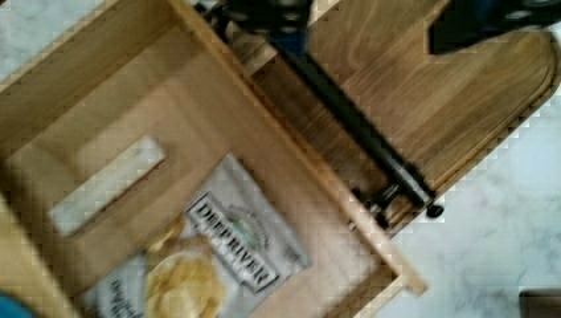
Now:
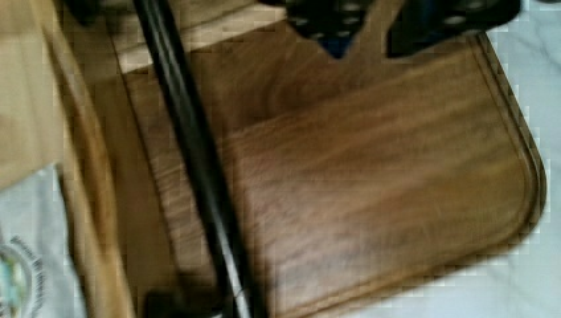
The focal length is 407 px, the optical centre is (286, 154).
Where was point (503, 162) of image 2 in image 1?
[524, 40]
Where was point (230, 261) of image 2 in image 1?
[387, 154]
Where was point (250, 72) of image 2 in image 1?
[326, 47]
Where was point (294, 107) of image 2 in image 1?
[367, 59]
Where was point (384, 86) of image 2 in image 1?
[423, 21]
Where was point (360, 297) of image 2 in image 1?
[466, 164]
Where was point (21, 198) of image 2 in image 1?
[220, 180]
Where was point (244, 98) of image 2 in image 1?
[329, 67]
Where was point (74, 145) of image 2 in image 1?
[270, 114]
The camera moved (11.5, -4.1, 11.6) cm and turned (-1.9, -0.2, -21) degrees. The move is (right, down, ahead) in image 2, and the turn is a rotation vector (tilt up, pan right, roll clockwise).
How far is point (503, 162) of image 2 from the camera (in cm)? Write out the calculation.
In image 1: (524, 40)
Lens distortion: small
With the camera's turn undone = (524, 40) rotated by (1.9, 0.2, 21) degrees = (555, 120)
Parallax in x = 555 - 503 = 52 px
Pixels from centre = 555 - 286 = 269 px
Depth = (focal length * move right - pixels from centre * move ahead) / parallax = (407 * 11.5 - 269 * 11.6) / 52 = (4680.5 - 3120.4) / 52 = 1560.1 / 52 = 30.0 cm
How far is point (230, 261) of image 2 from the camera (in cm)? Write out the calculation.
In image 1: (387, 154)
Lens distortion: small
With the camera's turn undone = (387, 154) rotated by (1.9, 0.2, 21) degrees = (384, 177)
Parallax in x = 384 - 230 = 154 px
Pixels from centre = 384 - 286 = 98 px
Depth = (focal length * move right - pixels from centre * move ahead) / parallax = (407 * 11.5 - 98 * 11.6) / 154 = (4680.5 - 1136.8) / 154 = 3543.7 / 154 = 23.0 cm
